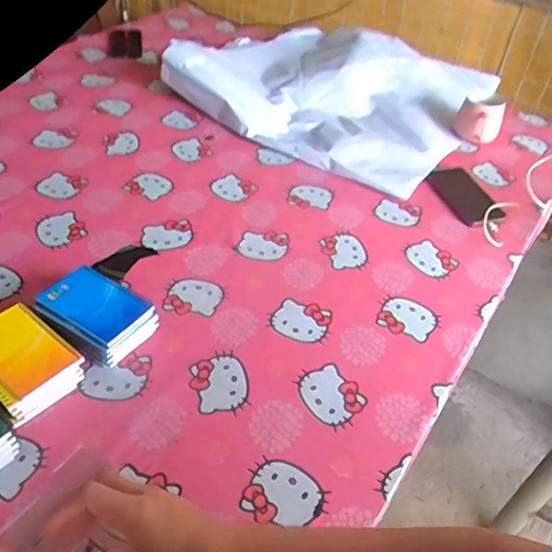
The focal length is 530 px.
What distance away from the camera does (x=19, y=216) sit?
0.892 metres

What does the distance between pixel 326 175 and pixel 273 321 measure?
1.225ft

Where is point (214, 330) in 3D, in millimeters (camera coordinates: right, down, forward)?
(-85, 76, 739)

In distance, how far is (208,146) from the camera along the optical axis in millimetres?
1094

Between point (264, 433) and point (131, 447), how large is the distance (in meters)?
0.152

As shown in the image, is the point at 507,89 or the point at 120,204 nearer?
the point at 120,204

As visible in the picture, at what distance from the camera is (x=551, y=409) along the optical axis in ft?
5.839

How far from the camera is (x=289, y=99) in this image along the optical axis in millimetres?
1210

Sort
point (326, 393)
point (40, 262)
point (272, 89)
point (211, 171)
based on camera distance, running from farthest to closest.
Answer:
point (272, 89) > point (211, 171) > point (40, 262) > point (326, 393)

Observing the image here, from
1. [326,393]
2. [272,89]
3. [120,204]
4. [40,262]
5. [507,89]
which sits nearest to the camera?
[326,393]

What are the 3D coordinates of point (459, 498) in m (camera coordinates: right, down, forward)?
(0.534, 0.646, 1.549)

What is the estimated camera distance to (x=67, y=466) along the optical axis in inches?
23.00

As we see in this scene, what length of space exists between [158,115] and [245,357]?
2.267 feet

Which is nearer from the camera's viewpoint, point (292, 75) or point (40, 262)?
point (40, 262)

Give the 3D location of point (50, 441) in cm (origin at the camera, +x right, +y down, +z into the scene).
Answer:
(-25.6, 18.8, 60.5)

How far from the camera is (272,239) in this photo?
0.882m

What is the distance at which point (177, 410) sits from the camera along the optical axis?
642mm

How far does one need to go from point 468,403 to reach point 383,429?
1263 mm

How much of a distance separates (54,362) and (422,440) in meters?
0.445

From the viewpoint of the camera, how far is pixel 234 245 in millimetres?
870

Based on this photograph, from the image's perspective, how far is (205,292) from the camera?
78.7cm

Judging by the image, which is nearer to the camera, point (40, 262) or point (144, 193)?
point (40, 262)

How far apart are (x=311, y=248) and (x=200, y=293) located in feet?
0.666
